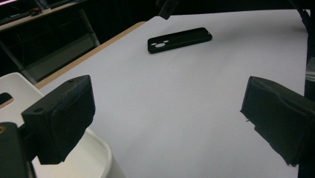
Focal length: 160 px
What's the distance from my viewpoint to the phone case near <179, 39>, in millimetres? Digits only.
445
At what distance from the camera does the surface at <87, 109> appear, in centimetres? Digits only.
8.5
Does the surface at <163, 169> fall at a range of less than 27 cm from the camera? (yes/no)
Yes.
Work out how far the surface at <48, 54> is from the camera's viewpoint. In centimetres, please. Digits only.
160.4
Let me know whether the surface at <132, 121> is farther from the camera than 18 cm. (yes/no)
Yes.
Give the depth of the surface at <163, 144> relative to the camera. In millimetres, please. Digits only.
206
